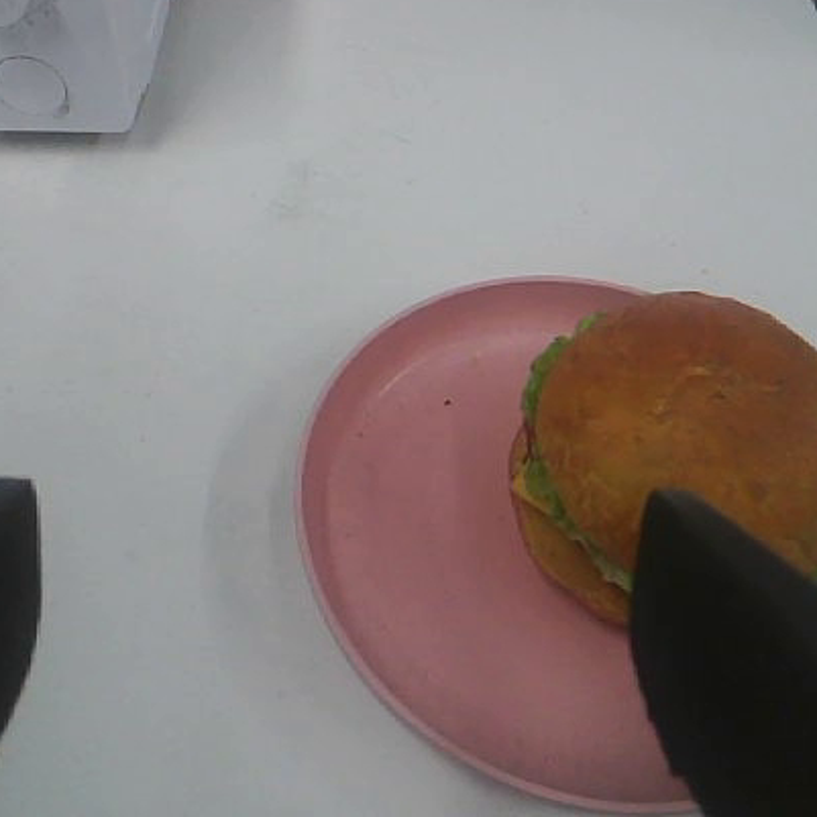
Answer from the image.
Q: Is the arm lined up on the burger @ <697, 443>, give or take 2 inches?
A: no
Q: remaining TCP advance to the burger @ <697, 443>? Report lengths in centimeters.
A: 15.8 centimeters
